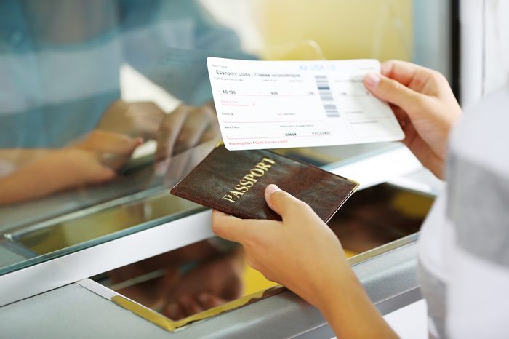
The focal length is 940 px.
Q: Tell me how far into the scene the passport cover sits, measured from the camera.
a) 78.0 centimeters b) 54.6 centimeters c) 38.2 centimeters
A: a)
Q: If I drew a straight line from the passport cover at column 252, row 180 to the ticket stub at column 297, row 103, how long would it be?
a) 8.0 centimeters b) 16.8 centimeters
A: a)
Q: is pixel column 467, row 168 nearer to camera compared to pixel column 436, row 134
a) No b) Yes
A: b)
